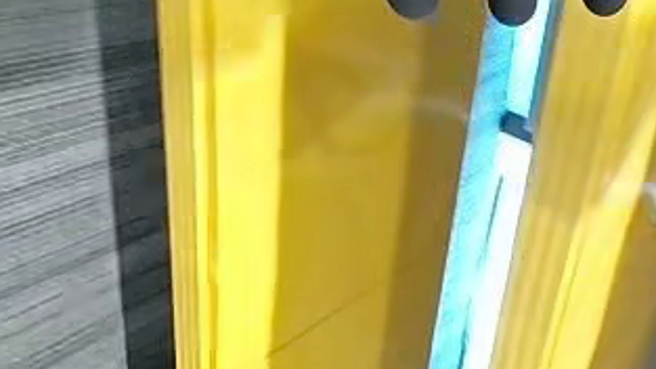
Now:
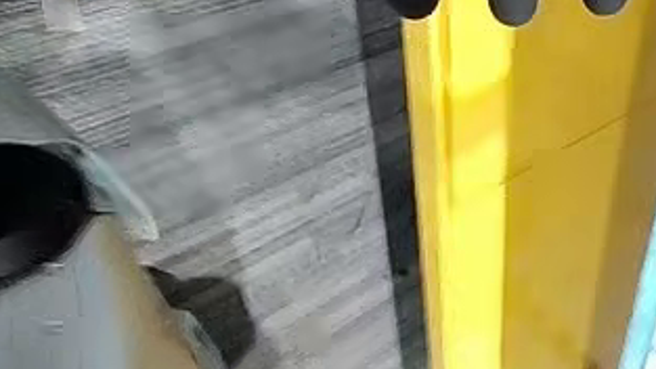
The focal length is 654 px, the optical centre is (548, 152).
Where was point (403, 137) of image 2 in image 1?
[160, 317]
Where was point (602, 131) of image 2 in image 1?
[366, 295]
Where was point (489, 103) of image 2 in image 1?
[254, 288]
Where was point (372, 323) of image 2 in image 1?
out of view
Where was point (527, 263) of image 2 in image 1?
out of view
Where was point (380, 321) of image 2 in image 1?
out of view
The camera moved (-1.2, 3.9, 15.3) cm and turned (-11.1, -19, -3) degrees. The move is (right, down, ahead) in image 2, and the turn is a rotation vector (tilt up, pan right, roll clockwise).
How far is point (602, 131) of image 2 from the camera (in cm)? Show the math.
Same point in image 1: (366, 295)
Lens distortion: small
Without the rotation = (366, 295) rotated by (11.1, 19, 3) degrees = (586, 159)
Parallax in y = 159 − 131 = 28 px
Pixels from centre = 159 − 152 = 7 px
Depth = (focal length × move down − pixels from centre × move ahead) / parallax = (654 × 3.9 − 7 × 15.3) / 28 = (2550.6 − 107.1) / 28 = 2443.5 / 28 = 87.3 cm
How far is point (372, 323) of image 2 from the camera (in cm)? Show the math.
Same point in image 1: out of view, so can't triangulate
Estimated depth ≈ 109.2 cm
